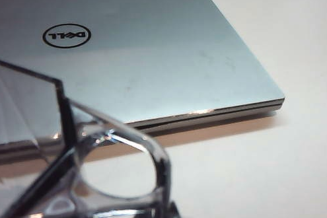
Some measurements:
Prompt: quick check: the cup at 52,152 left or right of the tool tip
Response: I'd say left.

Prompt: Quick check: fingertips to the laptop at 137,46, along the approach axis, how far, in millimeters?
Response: About 188 millimeters.

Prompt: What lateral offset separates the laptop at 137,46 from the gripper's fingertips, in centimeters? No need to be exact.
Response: About 4 centimeters left.

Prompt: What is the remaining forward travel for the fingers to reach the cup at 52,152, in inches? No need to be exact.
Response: It's 4 inches.

